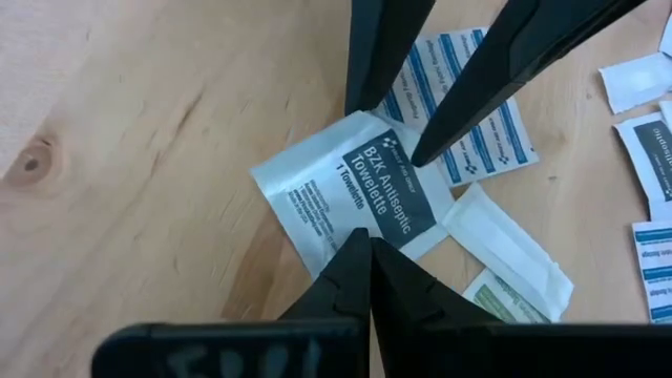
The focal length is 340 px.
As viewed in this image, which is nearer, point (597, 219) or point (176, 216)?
point (176, 216)

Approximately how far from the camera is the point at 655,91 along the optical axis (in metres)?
0.11

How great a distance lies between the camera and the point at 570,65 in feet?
0.35

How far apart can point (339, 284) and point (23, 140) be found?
70 mm

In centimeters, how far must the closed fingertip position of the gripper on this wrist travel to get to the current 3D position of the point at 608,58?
10.0

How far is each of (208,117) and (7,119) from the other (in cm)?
3.8

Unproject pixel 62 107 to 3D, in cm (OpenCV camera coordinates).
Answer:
(-5.7, -1.7, 7.0)

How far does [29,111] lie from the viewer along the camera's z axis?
0.223 feet

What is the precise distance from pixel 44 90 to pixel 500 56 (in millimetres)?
95

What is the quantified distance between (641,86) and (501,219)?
71 mm

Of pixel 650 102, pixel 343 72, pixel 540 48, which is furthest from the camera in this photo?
pixel 650 102

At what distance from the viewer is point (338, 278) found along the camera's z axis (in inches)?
2.91

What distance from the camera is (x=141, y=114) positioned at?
0.07 meters

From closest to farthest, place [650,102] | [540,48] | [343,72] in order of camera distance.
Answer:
[540,48]
[343,72]
[650,102]

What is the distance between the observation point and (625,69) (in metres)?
0.11

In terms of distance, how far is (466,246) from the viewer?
0.307ft

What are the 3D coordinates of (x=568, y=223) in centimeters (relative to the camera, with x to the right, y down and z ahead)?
(6.8, 0.9, 10.0)

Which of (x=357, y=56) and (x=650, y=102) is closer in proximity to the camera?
(x=357, y=56)

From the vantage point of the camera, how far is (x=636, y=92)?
111 mm

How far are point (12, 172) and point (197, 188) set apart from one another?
0.03 meters

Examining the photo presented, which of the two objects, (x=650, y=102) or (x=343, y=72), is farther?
(x=650, y=102)

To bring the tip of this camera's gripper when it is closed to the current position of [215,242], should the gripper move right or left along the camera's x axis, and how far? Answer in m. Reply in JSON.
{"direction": "left", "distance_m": 0.037}

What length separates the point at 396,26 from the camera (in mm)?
83

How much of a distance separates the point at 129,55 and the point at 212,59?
0.68 inches

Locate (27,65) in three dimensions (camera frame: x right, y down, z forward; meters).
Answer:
(-0.063, -0.026, 0.069)

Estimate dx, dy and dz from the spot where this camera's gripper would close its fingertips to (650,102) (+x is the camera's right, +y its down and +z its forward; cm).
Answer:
(9.4, -4.9, 0.3)
